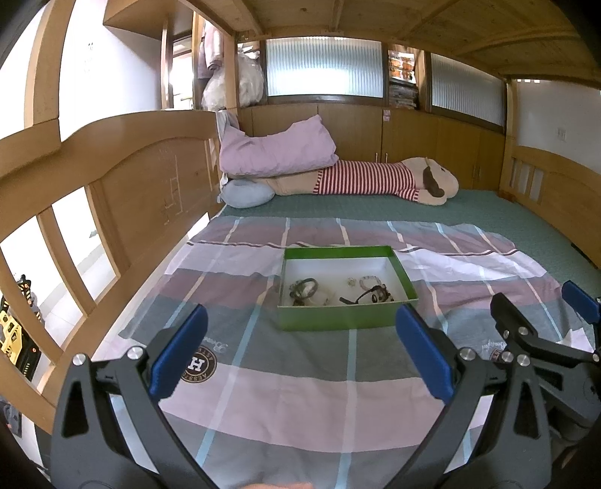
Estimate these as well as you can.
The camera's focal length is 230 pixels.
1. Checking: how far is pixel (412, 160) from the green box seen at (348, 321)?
~106.5 centimeters
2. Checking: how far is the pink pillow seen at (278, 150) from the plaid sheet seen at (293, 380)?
~90.7 centimeters
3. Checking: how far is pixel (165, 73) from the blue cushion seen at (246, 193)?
~160.0 centimeters
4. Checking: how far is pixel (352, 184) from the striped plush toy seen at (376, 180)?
~12.9 centimeters
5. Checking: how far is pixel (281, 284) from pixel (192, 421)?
~31.5 centimeters
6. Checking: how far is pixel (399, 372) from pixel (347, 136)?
~122.0 centimeters
